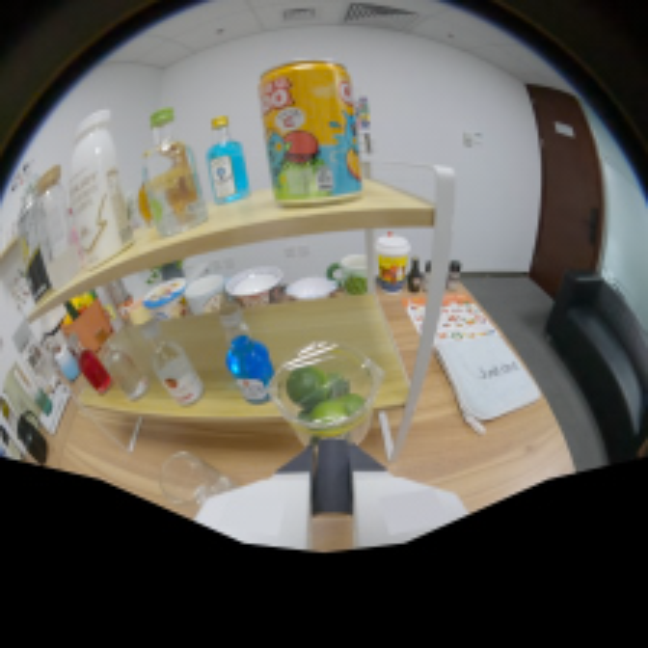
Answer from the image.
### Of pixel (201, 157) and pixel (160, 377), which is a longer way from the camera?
Pixel (201, 157).

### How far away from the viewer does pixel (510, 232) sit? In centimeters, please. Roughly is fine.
About 189 centimetres.

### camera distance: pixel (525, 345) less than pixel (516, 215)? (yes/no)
Yes.

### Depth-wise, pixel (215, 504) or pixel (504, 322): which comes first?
Pixel (215, 504).

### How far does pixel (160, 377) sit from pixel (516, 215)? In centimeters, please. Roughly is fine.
About 285 centimetres.

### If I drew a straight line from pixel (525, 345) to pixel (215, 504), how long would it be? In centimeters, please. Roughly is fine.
About 196 centimetres.

